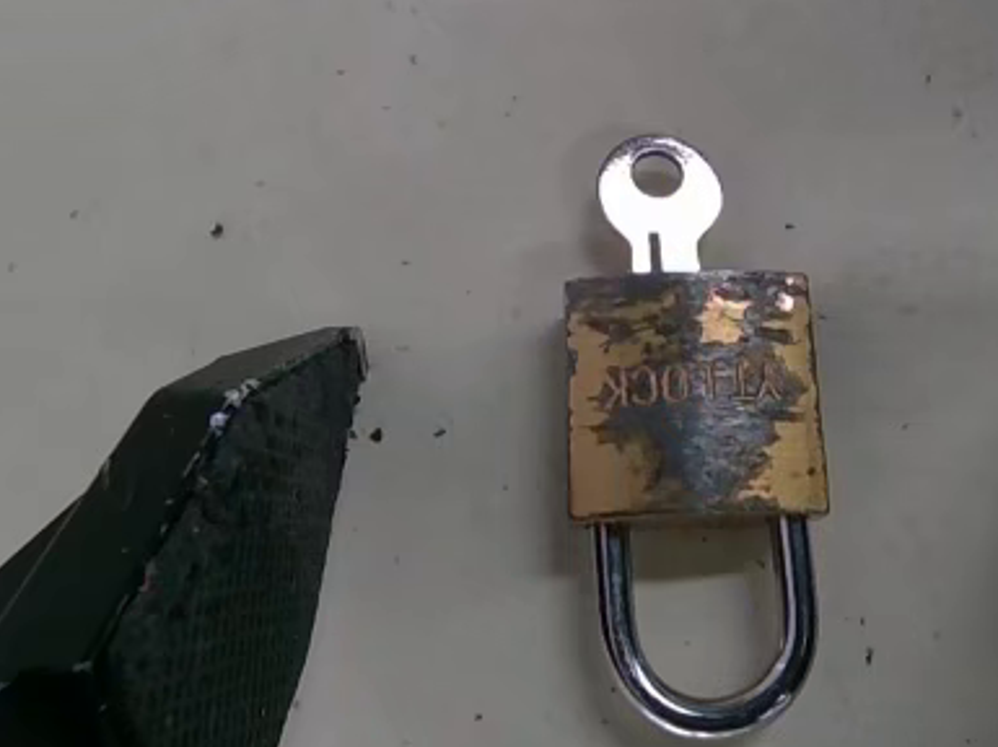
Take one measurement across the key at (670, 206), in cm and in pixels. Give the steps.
True size ≈ 1.2 cm
Edges: (602, 206), (721, 206)
Size in the image = 721 − 602 = 119 px
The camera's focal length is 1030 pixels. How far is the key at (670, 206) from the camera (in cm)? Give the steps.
Distance = focal length × true size ÷ size in the image = 1030 × 1.2 ÷ 119 = 10.4 cm
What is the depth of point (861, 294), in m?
0.108
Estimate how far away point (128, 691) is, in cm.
6.0
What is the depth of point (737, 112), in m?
0.115
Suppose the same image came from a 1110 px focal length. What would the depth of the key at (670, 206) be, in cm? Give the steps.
Distance = focal length × true size ÷ size in the image = 1110 × 1.2 ÷ 119 = 11.2 cm
